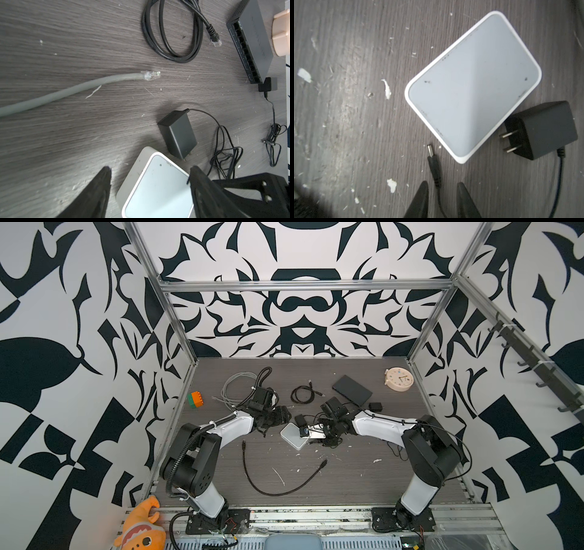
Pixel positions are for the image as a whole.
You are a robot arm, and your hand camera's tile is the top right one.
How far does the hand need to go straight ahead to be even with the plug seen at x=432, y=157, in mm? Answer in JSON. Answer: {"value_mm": 28}
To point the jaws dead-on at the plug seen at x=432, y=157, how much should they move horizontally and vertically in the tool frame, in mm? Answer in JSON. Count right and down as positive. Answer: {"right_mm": -8, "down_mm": 0}
